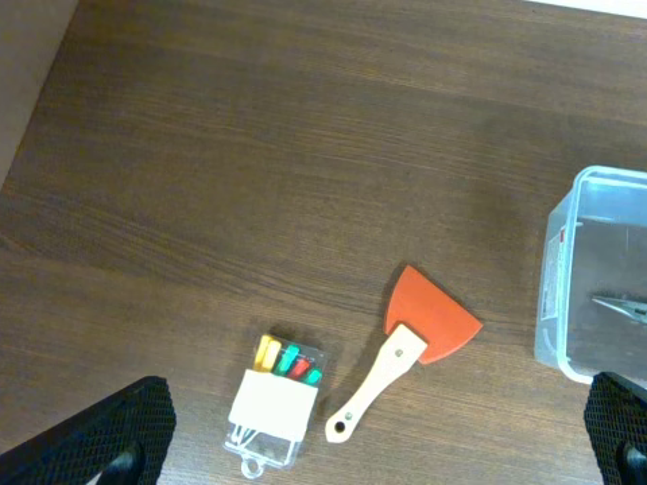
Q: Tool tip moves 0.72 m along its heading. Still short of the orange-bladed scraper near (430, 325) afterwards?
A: No.
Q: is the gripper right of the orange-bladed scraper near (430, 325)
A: No.
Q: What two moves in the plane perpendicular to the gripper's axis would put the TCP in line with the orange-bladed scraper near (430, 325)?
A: 0.048 m right, 0.195 m down.
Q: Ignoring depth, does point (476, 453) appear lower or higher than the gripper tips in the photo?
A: Lower.
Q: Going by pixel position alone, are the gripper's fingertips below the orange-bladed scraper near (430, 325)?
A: Yes.
